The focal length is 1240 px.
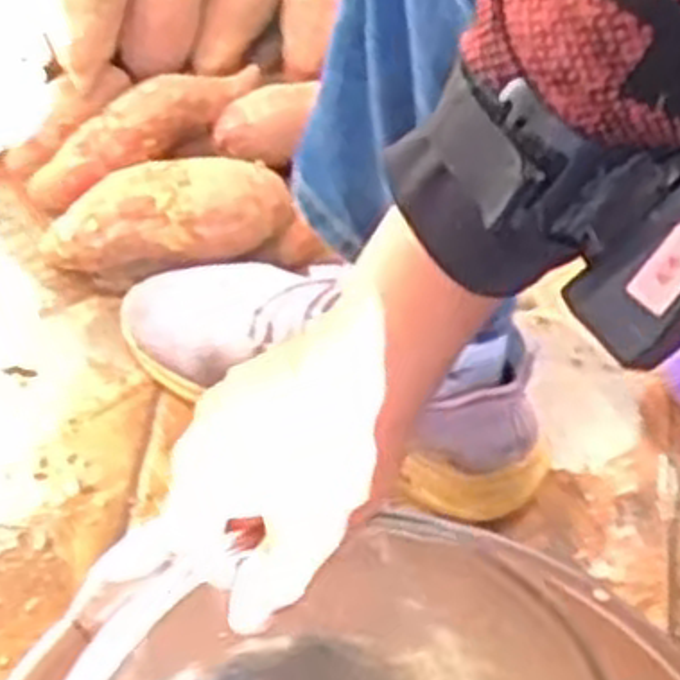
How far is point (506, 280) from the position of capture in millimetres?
391

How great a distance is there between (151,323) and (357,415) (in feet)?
1.14

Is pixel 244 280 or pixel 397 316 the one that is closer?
pixel 397 316

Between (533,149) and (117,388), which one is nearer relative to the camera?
(533,149)

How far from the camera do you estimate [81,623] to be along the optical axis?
1.701 ft

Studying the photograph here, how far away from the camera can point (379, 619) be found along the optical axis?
23.42 inches

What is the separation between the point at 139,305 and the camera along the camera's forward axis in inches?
29.44

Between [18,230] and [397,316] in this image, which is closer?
[397,316]

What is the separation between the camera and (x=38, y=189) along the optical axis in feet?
2.63

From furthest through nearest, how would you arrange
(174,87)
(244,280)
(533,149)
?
(174,87), (244,280), (533,149)

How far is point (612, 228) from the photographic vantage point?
0.36 metres

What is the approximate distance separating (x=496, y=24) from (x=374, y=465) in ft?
0.49

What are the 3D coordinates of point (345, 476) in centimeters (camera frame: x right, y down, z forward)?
(0.2, 4.6, 42.2)

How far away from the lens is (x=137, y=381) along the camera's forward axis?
745 mm

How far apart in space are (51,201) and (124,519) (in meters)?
0.23

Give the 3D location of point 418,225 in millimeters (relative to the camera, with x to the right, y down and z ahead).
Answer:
(24, -35, 379)

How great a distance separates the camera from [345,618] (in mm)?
593

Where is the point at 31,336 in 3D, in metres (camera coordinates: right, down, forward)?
(-0.192, -0.002, 0.759)

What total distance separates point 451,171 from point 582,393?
43.6 cm

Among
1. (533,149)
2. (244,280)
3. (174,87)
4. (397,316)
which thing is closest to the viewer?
(533,149)

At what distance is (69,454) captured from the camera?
71.3 centimetres

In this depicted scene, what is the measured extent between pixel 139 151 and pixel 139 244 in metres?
0.07

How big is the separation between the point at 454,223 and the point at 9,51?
556mm
